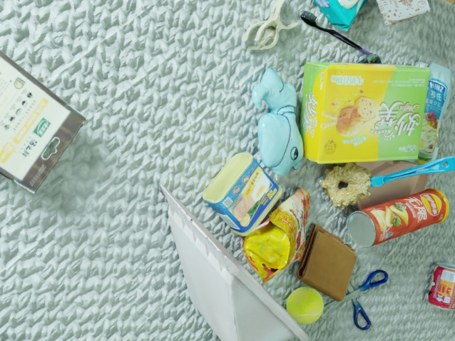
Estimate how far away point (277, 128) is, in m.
0.996
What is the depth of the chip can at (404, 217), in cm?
121.6
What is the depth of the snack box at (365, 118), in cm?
109.1
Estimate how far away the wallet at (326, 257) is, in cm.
118.2
